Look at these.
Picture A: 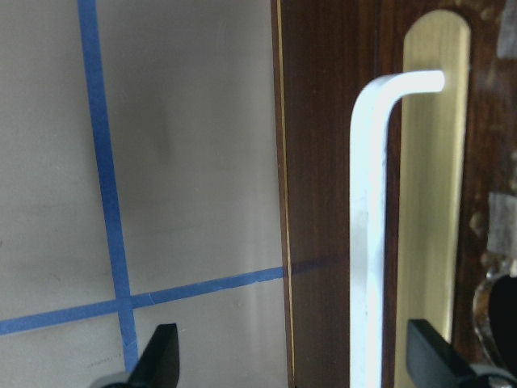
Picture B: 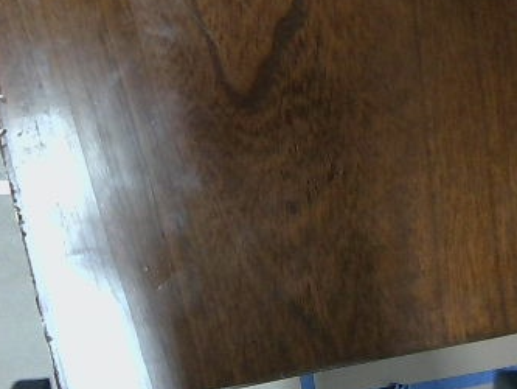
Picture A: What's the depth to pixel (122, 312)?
about 26.9 cm
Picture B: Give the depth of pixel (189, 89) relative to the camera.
about 28.1 cm
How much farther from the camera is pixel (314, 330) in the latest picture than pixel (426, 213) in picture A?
15.7 cm
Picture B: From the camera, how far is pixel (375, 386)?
about 54.1 cm
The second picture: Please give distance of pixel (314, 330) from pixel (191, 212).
about 7.1 cm
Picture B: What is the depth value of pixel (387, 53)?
about 28.3 cm
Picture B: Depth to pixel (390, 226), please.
about 29.8 cm
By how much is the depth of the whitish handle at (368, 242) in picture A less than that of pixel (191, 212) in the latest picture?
15.1 cm
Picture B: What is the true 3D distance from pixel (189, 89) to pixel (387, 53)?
about 7.9 cm
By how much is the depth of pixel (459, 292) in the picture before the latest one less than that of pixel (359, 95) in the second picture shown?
14.4 cm
